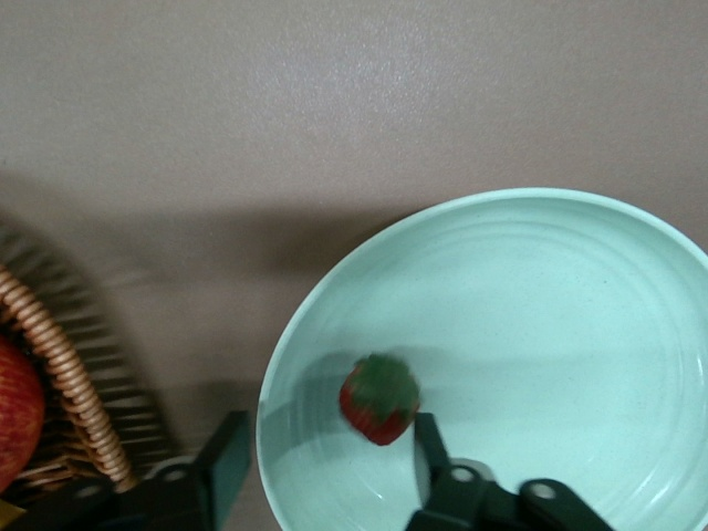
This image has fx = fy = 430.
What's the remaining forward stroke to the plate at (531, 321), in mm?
Around 18 mm.
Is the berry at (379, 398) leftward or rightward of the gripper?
Right.
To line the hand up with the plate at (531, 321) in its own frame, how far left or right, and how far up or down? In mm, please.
Right 83 mm / up 39 mm.
